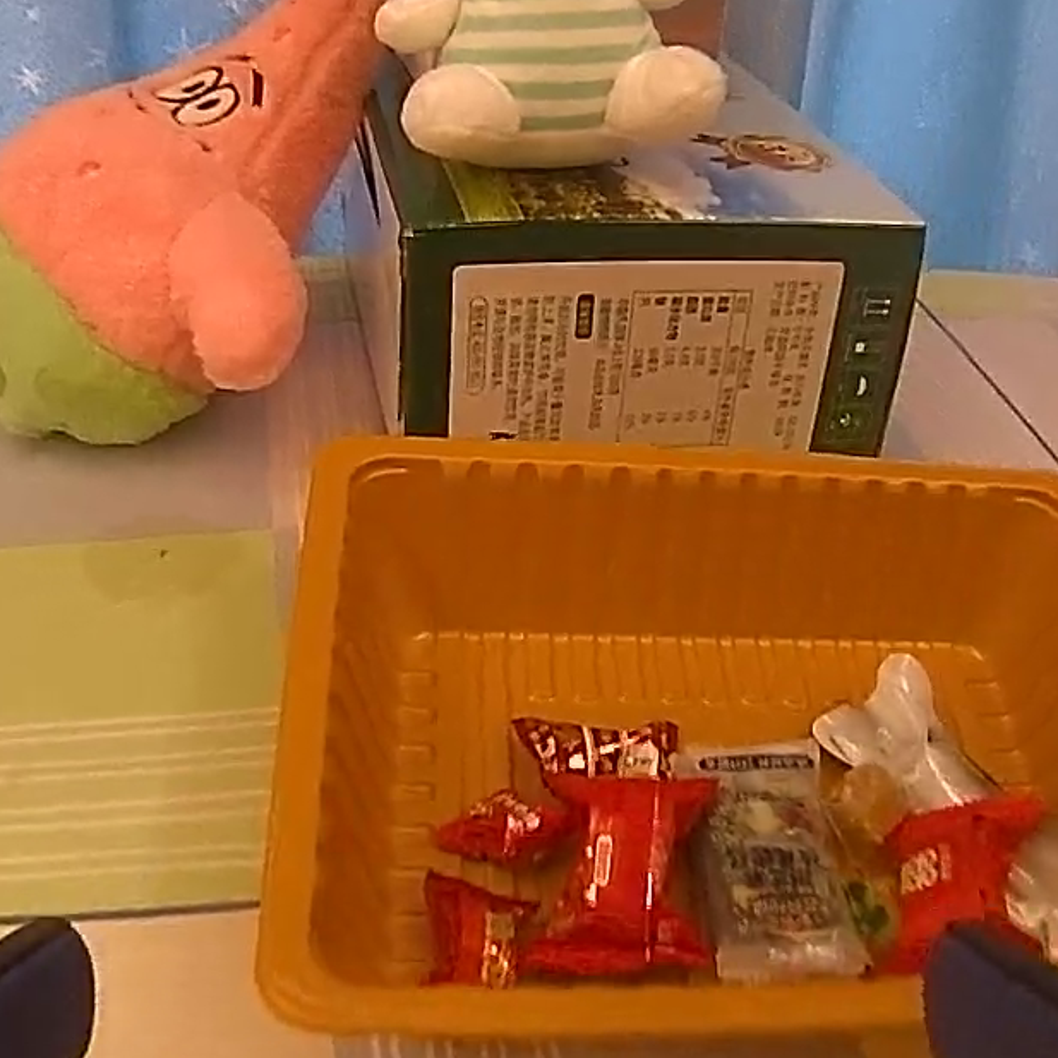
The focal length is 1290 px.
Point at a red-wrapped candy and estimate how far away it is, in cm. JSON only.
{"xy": [474, 925], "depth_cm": 34.3}
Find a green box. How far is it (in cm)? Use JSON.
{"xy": [721, 290], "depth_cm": 46.2}
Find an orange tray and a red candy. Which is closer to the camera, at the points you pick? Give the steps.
Orange tray: at (474, 583), depth ≈ 43.8 cm
Red candy: at (503, 832), depth ≈ 36.5 cm
Depths: 36.5 < 43.8
Answer: red candy
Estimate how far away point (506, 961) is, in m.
0.336
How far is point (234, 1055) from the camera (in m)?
0.328
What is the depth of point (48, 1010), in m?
0.117
